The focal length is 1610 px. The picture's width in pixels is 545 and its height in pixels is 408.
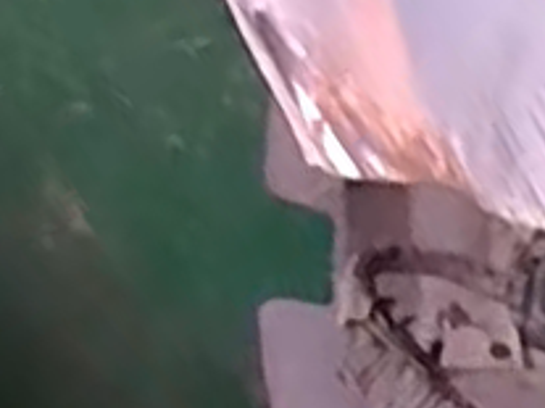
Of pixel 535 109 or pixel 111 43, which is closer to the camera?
pixel 535 109

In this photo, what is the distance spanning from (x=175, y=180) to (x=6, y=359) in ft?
0.499

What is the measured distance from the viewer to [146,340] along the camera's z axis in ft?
3.265

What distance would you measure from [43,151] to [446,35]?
1.978ft

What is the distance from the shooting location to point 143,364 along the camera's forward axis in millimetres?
998

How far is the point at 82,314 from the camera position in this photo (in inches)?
38.26

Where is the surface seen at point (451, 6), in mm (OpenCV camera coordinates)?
(44, -48, 395)

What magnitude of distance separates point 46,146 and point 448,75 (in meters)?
0.604

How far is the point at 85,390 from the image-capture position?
0.991 m

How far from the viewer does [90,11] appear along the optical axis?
3.544 ft

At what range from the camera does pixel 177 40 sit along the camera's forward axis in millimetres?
1073

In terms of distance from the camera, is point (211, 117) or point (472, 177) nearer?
point (472, 177)

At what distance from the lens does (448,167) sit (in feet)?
1.355

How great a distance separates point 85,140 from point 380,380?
0.489 m

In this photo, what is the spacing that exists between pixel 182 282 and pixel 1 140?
0.144m

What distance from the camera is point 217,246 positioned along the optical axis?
3.293 ft

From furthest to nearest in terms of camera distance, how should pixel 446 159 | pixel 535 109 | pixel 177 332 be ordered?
pixel 177 332
pixel 446 159
pixel 535 109

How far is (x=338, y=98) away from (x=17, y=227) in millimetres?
552

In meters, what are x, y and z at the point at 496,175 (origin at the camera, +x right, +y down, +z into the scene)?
(0.053, -0.007, 0.388)

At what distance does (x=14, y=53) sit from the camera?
106.4 centimetres

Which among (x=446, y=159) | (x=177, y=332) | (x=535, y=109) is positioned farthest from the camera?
(x=177, y=332)

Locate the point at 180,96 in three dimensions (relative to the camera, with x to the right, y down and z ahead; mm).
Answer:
(-59, -69, 1028)
